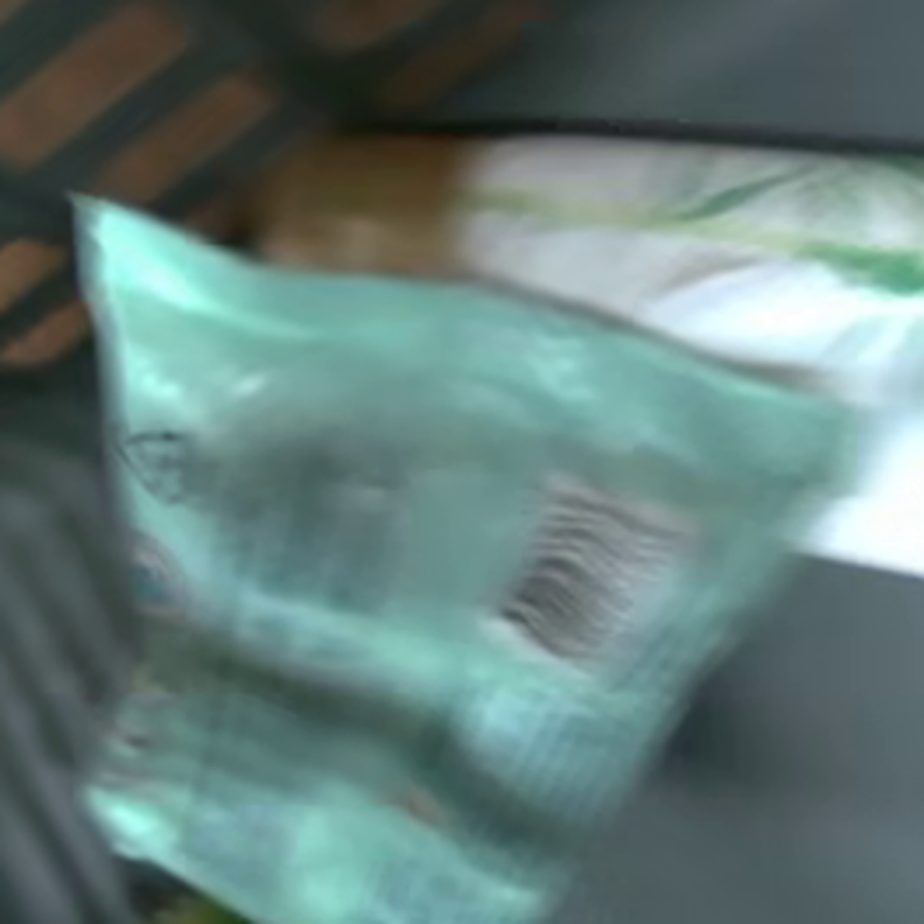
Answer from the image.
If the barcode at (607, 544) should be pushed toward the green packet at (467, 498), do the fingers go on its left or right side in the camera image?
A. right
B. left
A.
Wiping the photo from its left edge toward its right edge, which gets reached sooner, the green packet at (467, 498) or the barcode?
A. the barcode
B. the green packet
B.
